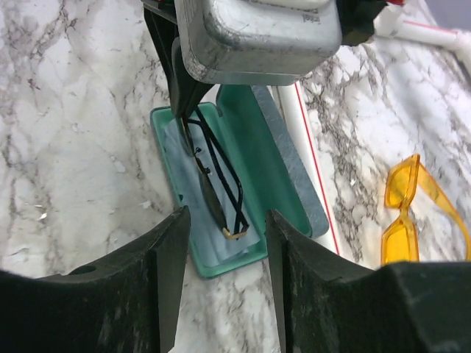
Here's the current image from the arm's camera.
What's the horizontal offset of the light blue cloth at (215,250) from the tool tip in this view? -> left 0.5 in
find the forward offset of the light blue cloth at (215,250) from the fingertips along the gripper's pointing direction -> 1.1 in
